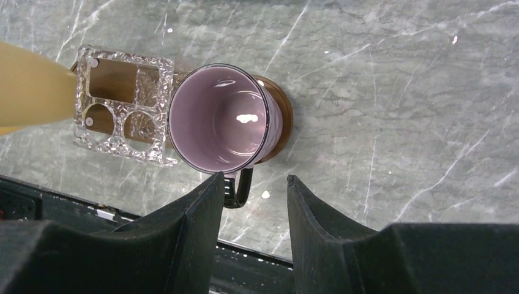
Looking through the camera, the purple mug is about 298 millimetres away.
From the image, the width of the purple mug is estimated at 88 millimetres.
